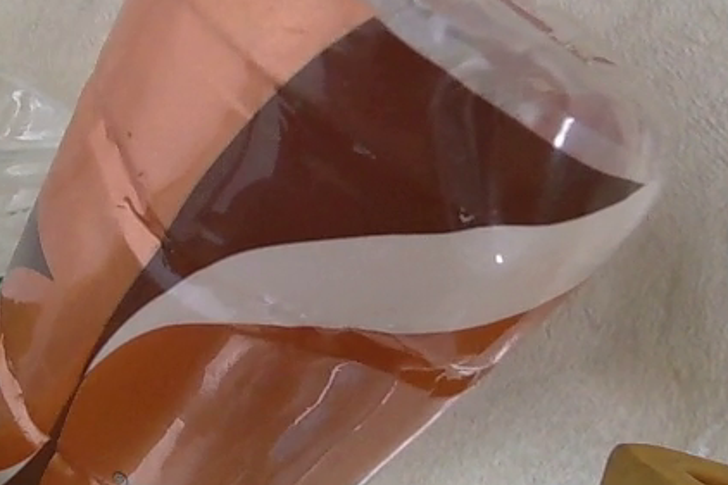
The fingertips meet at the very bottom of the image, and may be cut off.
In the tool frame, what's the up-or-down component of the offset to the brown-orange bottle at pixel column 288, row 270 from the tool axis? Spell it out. up two inches
